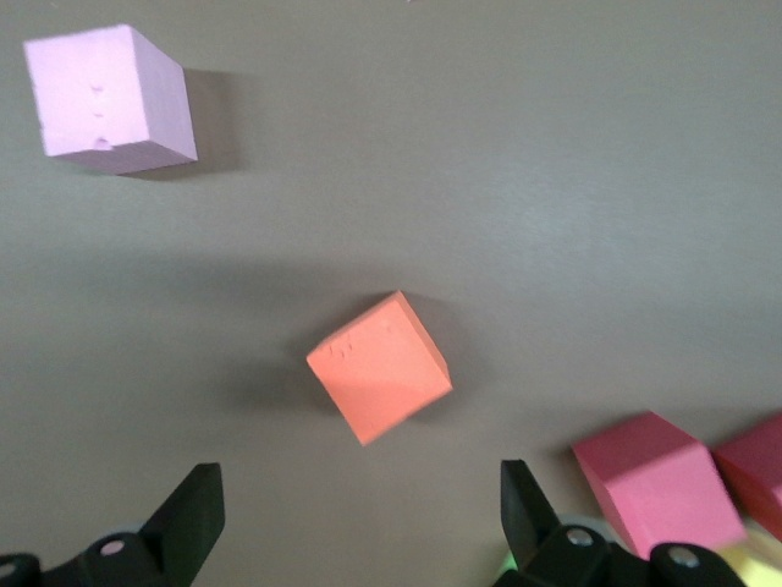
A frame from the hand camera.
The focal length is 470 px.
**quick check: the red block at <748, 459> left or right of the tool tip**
right

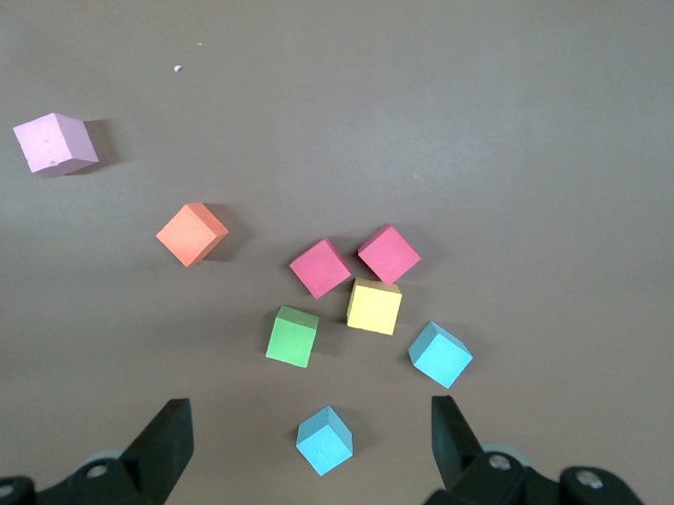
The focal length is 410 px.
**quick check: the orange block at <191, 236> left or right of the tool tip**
left

